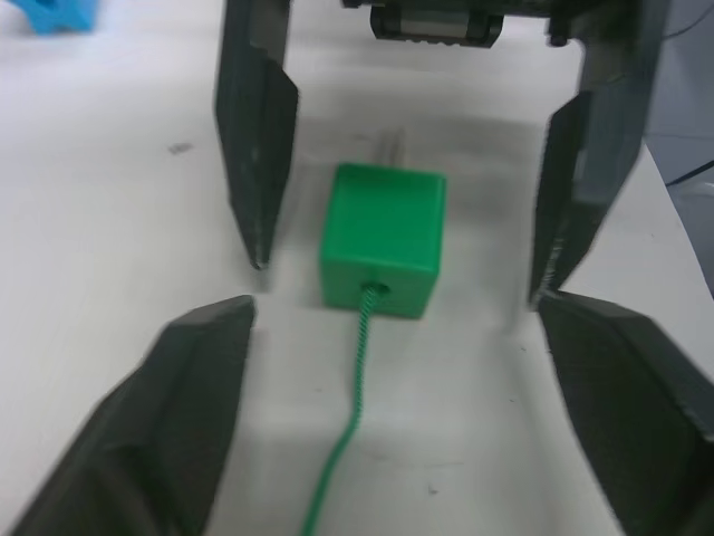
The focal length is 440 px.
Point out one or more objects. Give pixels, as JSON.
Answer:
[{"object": "thin green lace", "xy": [348, 429]}]

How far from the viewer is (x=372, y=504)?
9.7 cm

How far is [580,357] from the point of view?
0.267 feet

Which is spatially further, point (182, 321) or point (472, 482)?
point (472, 482)

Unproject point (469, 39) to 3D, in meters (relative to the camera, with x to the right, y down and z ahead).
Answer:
(0.030, -0.061, 0.117)

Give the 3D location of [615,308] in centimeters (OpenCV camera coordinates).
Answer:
(4.8, 0.8, 8.0)

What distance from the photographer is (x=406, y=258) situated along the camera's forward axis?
0.10 meters

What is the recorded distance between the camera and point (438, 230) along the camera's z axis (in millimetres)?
102

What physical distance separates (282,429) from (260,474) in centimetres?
1.1

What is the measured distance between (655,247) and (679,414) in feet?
0.30

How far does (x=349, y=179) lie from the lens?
0.11m

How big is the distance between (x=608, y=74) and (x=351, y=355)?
0.290 feet

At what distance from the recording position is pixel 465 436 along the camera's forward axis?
0.10m

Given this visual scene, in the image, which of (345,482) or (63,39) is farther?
(63,39)

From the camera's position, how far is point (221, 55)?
0.331ft

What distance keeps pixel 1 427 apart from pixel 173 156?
0.09 metres

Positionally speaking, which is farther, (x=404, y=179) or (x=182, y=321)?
(x=404, y=179)

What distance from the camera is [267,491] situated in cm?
9.7
